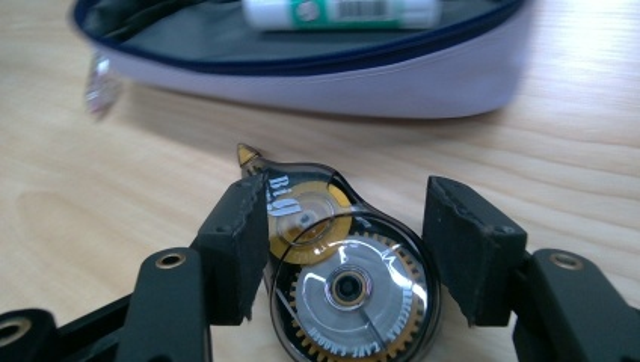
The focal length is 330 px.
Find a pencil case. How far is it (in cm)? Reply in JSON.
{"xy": [441, 71], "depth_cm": 10.3}
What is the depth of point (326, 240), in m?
0.092
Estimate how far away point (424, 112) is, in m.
0.120
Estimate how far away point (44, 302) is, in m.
0.132
